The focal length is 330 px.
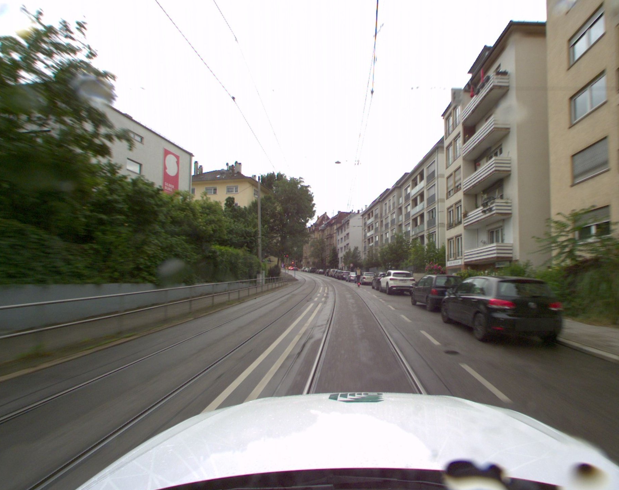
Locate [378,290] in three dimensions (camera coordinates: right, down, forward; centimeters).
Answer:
(545, 344, 2473)

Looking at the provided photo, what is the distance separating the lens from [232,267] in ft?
81.6

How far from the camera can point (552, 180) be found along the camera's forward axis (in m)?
15.9

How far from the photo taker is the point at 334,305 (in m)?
13.9

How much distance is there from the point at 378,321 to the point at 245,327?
12.2 feet

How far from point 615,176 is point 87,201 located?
62.0 ft

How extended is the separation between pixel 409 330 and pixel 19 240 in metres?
9.73

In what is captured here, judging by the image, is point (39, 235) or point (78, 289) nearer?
point (39, 235)

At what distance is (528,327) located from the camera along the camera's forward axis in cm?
616

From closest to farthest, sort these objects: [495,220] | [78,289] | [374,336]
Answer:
[374,336] < [78,289] < [495,220]

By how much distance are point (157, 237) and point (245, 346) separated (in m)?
9.80

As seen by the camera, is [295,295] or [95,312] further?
[295,295]

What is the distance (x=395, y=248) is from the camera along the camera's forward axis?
41.0 m

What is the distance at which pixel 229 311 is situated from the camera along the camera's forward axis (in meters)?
12.9

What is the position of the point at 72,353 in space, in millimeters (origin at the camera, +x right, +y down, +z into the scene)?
(-4301, 1999, 6592)

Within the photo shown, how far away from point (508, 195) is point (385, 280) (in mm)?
9709

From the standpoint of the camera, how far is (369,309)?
481 inches

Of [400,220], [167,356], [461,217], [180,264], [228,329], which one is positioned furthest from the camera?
[400,220]

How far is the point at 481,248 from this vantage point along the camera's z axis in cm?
2152

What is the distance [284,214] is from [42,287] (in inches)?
2096

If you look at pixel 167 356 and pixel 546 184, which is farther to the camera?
pixel 546 184

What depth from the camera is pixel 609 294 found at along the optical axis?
8064 millimetres

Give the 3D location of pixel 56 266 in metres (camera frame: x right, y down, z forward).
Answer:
(-6.68, 0.61, 9.81)
